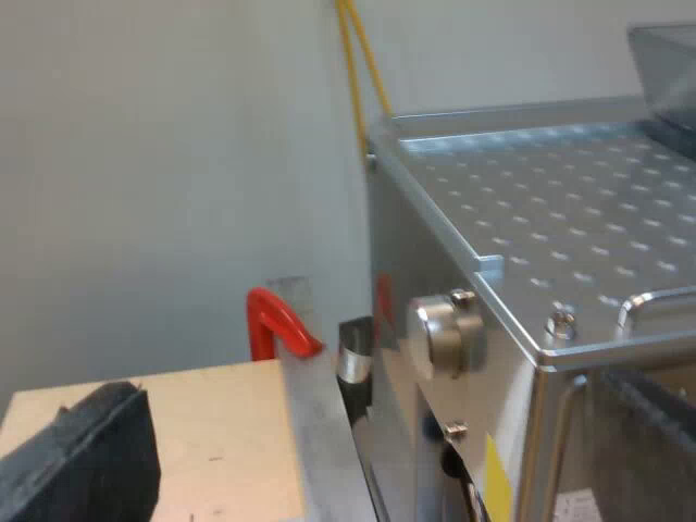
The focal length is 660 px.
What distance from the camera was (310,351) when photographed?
26.34 inches

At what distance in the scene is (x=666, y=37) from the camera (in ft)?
1.16

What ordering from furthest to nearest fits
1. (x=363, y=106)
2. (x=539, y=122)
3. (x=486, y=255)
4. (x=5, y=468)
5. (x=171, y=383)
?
(x=363, y=106), (x=171, y=383), (x=539, y=122), (x=486, y=255), (x=5, y=468)

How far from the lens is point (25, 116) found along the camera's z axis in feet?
2.39

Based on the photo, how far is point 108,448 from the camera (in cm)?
10.2

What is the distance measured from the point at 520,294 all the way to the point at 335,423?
0.37 metres

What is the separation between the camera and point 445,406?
31.9 cm

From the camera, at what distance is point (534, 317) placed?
22.8 centimetres

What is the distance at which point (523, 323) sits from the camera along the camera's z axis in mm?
225

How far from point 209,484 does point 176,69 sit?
45.3 centimetres

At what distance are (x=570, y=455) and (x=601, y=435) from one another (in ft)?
0.41

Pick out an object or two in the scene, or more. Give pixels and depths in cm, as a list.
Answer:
- smoky bean hopper [667,64]: 36.0 cm
- round metal knob [444,335]: 28.6 cm
- espresso machine [566,218]: 29.7 cm
- pale wooden desk [219,436]: 63.8 cm

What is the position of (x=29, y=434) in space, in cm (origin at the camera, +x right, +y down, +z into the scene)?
(-31.7, 15.3, 64.6)

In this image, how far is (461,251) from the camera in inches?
10.78

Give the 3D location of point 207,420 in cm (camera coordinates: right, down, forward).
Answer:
(-14.8, 14.2, 65.7)

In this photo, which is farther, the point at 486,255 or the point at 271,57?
the point at 271,57

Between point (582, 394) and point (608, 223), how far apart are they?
0.336ft

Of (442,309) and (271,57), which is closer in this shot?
(442,309)
